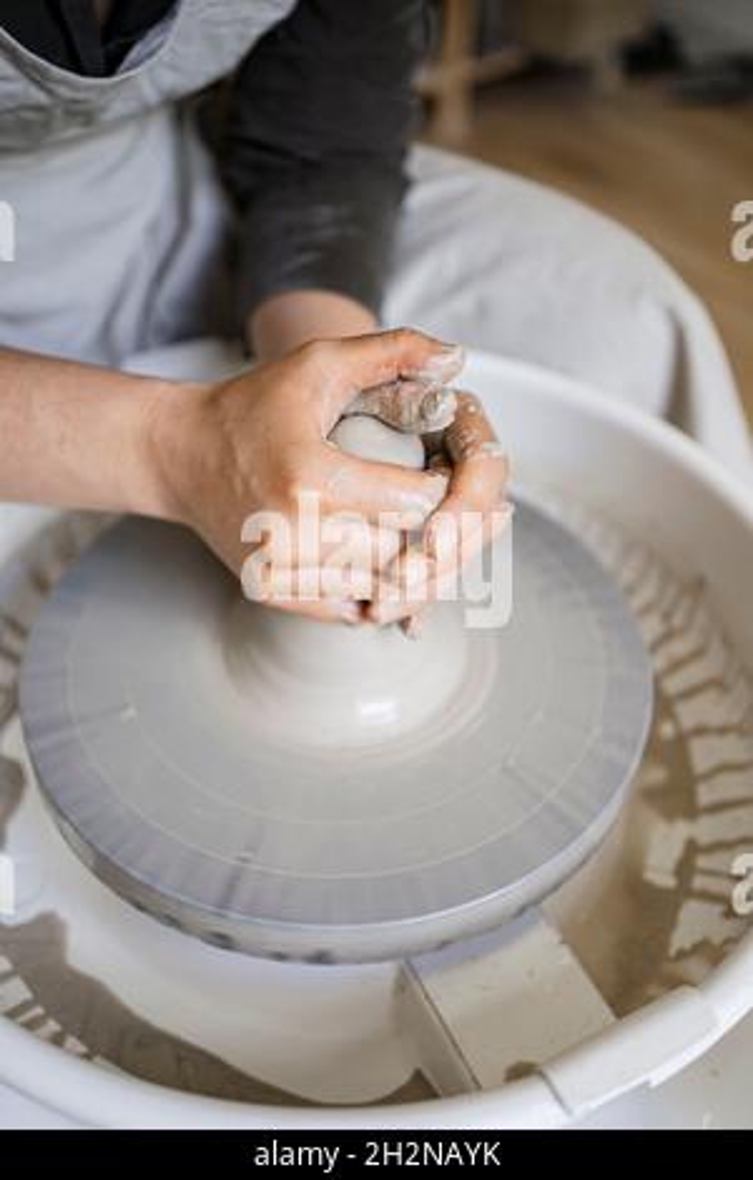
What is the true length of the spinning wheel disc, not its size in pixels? 0.290m
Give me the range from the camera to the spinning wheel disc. 0.928m
